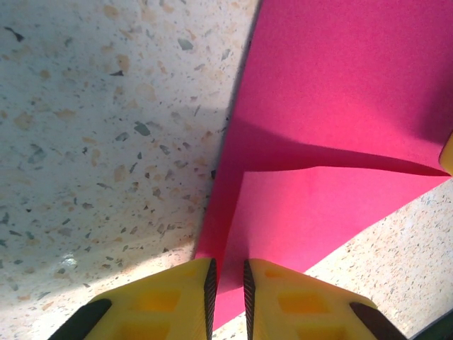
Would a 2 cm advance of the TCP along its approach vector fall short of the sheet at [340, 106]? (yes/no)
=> Yes
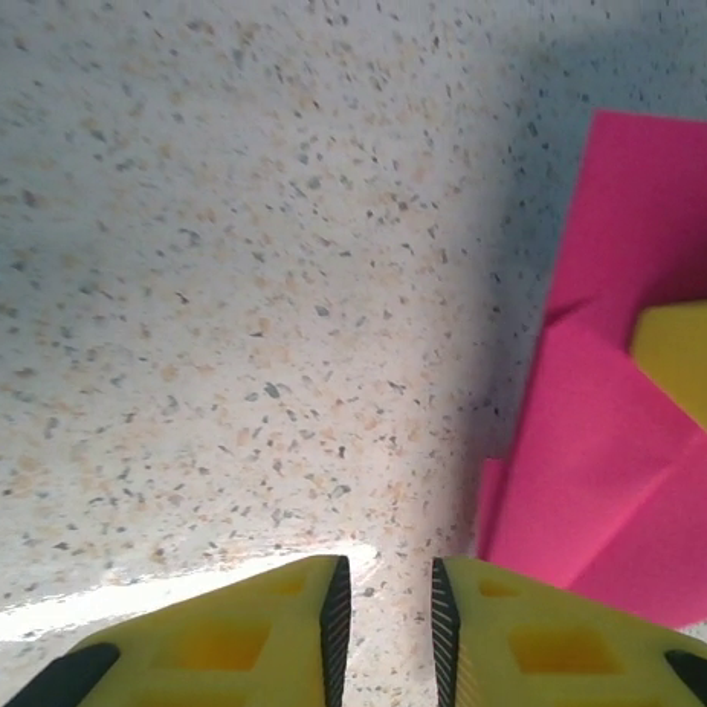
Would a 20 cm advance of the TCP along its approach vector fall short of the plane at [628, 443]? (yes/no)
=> No
